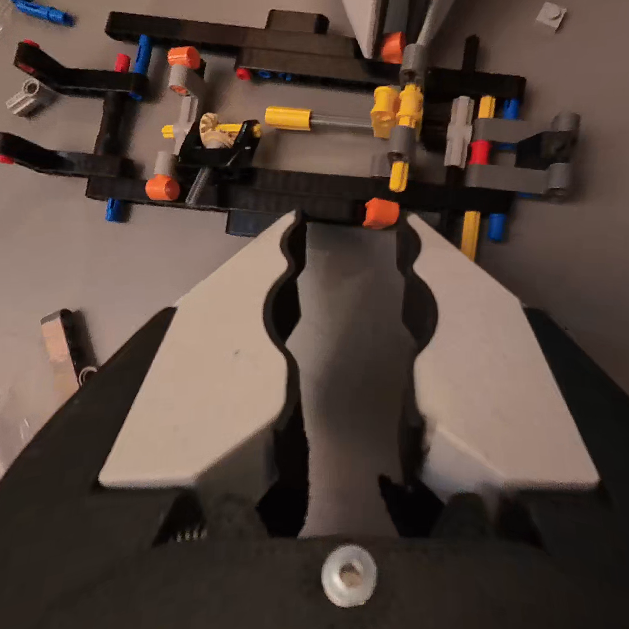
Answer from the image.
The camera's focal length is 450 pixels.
Prompt: How much distance separates the camera from point column 198, row 324? Roughly is fine. Say it as you would aloud.
Response: Nine centimetres.

Prompt: Give the 3D distance separating point column 311, row 491 and point column 139, row 283. Roughly is fine. Say it as you would aloud.
Response: Nine centimetres.

Prompt: If I'm looking through this camera, how far away is point column 221, row 227? Roughly is fine. Say it as you would aloud.
Response: Sixteen centimetres.

Prompt: Distance from camera: which is greater, point column 447, row 331 or point column 236, row 83?
Response: Point column 236, row 83.

Prompt: Please determine how far apart point column 447, row 331 and point column 221, row 227 are. Roughly is fine. Say it as you would aloud.
Response: Ten centimetres.

Prompt: Can you tell how far point column 497, row 445 is from the camera? Roughly is fine. Say it as you would aloud.
Response: Seven centimetres.

